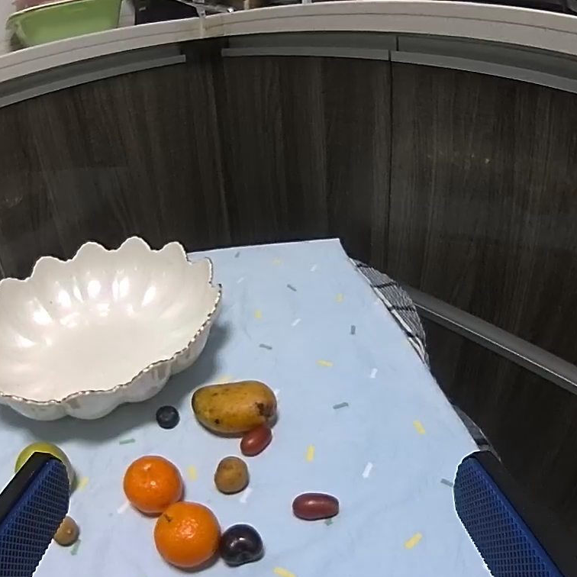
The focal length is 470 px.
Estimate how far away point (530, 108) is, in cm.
38.8
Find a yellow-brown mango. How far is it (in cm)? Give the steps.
Position in the image: (233, 407)
Edge pixels: (194, 414), (276, 403)
Span in pixels = √((276 - 194)² + (414 - 403)²) = 83 px
Real span ≈ 7.0 cm
Distance from the camera = focal length · real span / span in pixels = 470 · 7.0 / 83 = 39.6 cm
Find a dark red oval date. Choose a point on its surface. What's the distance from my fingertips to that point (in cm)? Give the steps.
Where the fingertips would meet: pixel (264, 447), depth ≈ 12.9 cm
Dark red oval date: pixel (316, 506), depth ≈ 31.4 cm
Ahead = object depth - fingertip depth = 31.4 - 12.9 = 18.5 cm
Right of the fingertips ≈ 3.9 cm
Down from the fingertips ≈ 9.7 cm
Distance = √(ahead² + right² + down²) = √(18.5² + 3.9² + 9.7²) = 21.2 cm
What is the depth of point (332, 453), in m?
0.36
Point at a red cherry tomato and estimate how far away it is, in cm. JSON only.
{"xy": [256, 440], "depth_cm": 37.2}
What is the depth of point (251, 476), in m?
0.35
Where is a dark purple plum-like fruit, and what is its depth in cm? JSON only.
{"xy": [241, 543], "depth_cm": 28.5}
